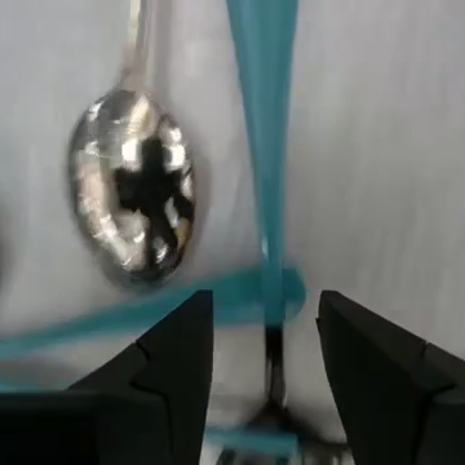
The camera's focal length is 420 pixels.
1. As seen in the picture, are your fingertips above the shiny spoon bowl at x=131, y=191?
no
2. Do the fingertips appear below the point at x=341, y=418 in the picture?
no
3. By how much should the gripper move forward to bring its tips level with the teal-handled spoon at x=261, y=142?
roughly 1.6 cm
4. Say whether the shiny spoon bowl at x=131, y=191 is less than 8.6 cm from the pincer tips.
yes
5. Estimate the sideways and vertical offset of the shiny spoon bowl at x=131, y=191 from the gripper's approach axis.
3.6 cm left; 2.8 cm up
